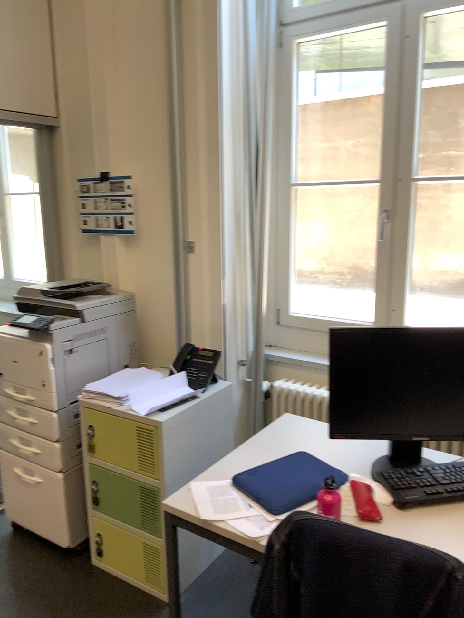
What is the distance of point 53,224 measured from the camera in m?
3.04

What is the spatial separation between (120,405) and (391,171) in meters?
1.61

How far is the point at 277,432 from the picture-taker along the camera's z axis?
2061mm

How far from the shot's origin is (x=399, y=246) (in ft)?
7.98

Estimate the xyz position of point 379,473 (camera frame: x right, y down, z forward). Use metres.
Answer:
(0.49, 0.56, 1.69)

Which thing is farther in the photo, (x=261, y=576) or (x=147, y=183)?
(x=147, y=183)

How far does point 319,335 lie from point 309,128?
1.25m

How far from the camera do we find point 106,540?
2.32m

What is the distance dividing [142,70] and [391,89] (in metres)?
1.18

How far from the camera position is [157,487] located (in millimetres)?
2057

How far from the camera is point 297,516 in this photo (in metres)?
1.10

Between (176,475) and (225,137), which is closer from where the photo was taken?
(176,475)

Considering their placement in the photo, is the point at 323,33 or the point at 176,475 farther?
the point at 323,33

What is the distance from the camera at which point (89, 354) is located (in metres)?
2.38

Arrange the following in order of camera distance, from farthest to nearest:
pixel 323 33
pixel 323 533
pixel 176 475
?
pixel 323 33 → pixel 176 475 → pixel 323 533

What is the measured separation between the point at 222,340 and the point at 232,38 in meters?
1.44

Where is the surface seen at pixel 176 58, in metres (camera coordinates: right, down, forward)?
(-0.25, -1.13, 2.37)

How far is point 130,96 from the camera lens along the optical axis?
2.54 metres

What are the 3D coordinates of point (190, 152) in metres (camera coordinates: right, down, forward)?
(-0.19, -0.70, 2.38)

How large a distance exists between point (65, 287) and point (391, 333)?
5.65ft

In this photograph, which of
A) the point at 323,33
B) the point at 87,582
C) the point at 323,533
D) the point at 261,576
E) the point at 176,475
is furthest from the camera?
the point at 323,33

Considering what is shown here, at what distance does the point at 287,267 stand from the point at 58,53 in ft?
5.52

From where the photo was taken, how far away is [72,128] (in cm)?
286
